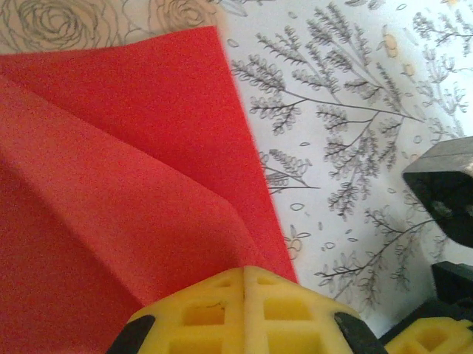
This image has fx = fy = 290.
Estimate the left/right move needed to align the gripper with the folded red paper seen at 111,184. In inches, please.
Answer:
1.5 in left
